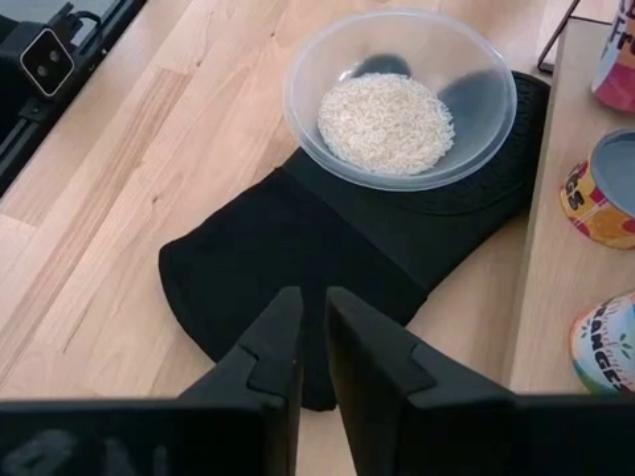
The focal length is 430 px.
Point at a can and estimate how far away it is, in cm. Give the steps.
Position in the image: (633, 187)
Opposite edges: (631, 130), (631, 249)
Size in pixels = 249 − 130 = 119 px
Physical size ≈ 7.0 cm
Depth = focal length × physical size / size in pixels = 430 × 7.0 / 119 = 25.3 cm
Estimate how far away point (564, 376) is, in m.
0.228
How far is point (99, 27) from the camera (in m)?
0.422
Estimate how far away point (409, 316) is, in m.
0.277
